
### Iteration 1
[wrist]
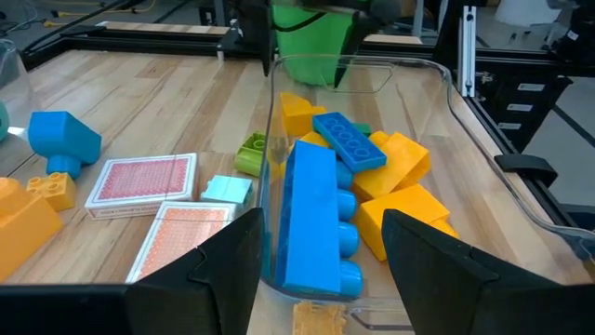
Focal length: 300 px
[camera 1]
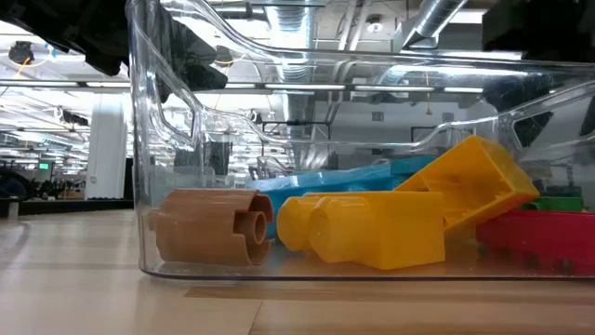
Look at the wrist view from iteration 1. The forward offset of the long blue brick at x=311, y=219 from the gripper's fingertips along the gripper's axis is 98 mm.

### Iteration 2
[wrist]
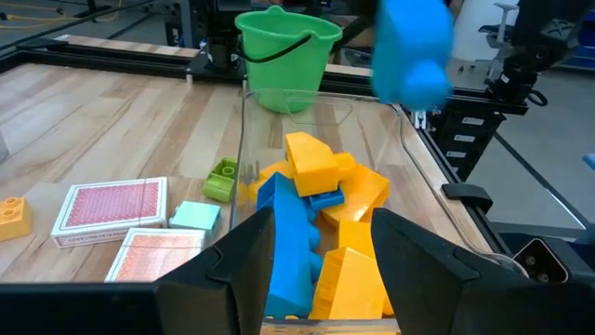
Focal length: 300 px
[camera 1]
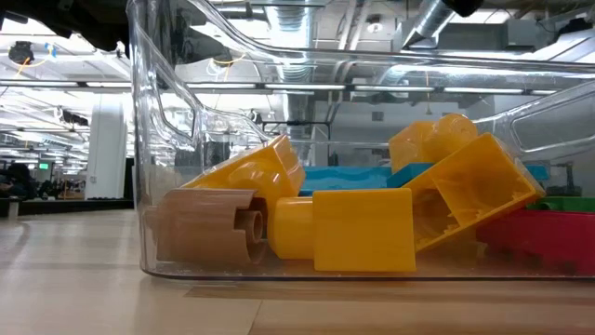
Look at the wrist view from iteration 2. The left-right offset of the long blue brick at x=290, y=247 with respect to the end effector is 18 mm left.

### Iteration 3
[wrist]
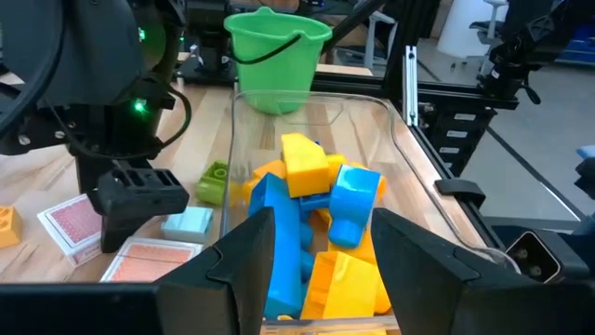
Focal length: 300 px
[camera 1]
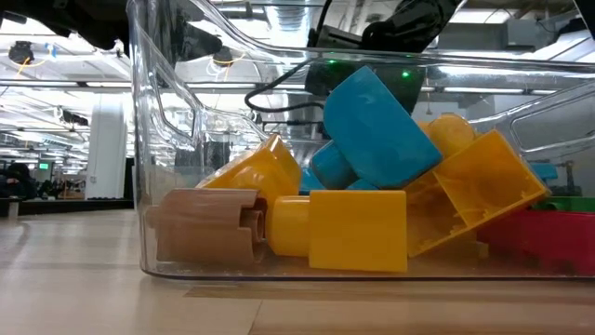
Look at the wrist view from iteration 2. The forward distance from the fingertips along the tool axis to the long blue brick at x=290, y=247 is 108 mm.
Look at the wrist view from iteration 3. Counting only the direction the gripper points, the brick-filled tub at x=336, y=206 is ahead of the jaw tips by 117 mm.
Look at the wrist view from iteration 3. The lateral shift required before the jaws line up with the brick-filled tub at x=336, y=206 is 19 mm right.
